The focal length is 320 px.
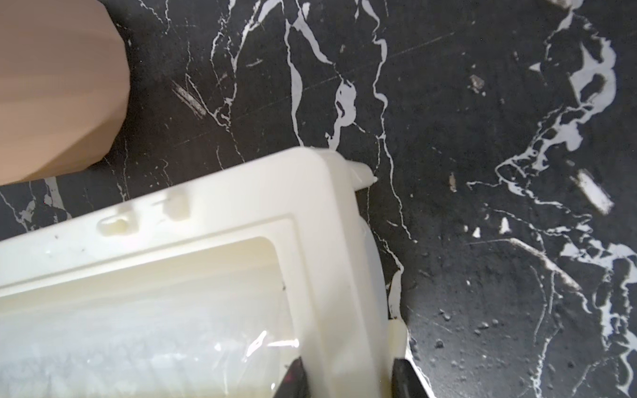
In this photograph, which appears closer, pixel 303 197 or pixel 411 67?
pixel 303 197

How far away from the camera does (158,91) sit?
0.194 metres

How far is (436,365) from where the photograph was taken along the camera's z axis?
149 millimetres

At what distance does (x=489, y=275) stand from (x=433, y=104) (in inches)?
3.00

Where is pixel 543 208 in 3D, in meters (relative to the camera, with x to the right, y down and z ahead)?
(0.096, 0.004, 0.125)

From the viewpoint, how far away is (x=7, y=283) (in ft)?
0.388

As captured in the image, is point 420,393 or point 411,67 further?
point 411,67

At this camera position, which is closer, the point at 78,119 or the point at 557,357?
the point at 557,357

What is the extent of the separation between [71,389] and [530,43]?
0.217 metres

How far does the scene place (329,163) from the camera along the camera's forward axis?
78mm

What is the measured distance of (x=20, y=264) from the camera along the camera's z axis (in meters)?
0.115

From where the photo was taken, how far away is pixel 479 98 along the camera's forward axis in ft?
0.430

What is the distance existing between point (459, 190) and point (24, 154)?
210mm

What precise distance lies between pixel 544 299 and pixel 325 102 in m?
0.131

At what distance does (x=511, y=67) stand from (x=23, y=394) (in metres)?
0.232

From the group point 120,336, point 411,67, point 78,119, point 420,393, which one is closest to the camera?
point 420,393

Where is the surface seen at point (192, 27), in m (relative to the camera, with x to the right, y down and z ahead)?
(-0.067, -0.088, 0.181)

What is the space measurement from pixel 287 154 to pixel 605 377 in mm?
160

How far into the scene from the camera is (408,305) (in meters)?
0.151

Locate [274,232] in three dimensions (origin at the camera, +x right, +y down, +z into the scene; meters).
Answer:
(-0.011, 0.008, 0.083)

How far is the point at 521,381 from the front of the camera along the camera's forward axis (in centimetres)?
13.6

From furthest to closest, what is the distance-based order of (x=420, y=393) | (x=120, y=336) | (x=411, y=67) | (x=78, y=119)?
(x=78, y=119) > (x=411, y=67) > (x=120, y=336) > (x=420, y=393)

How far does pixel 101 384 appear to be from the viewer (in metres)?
0.122
